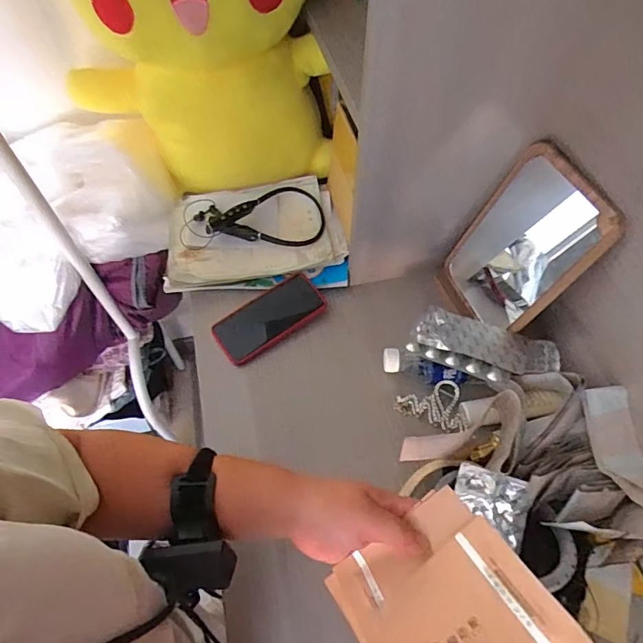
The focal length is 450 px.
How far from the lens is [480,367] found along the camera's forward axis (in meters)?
0.547

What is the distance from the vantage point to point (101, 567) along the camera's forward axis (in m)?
0.275

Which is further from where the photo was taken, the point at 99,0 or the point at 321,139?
the point at 321,139

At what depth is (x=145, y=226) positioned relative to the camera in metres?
0.754

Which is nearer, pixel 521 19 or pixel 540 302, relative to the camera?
pixel 521 19

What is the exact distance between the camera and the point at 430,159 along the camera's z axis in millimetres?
546

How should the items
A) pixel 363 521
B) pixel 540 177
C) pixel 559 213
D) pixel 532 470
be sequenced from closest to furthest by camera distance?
pixel 363 521 < pixel 532 470 < pixel 540 177 < pixel 559 213

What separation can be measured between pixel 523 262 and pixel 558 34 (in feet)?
3.515

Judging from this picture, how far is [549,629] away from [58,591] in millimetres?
306

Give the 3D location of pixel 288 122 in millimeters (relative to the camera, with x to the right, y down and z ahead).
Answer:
(-50, -305, 685)

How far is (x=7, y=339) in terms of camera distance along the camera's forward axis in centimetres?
83.1

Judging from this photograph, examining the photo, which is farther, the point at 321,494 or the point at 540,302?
the point at 540,302

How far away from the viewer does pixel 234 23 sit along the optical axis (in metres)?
0.525

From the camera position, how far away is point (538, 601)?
0.311 metres

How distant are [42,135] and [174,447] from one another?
664 millimetres

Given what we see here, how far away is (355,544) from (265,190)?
56.4cm

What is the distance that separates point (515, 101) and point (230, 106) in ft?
1.253

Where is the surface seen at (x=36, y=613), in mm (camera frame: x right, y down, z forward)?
(-142, 146, 223)

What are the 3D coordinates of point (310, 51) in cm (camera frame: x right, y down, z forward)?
(-1.6, -37.9, 62.8)

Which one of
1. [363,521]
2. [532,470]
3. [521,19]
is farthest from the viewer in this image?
[532,470]

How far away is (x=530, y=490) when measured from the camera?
1.523 ft

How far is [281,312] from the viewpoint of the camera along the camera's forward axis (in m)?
0.667

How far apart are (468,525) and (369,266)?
0.416 metres
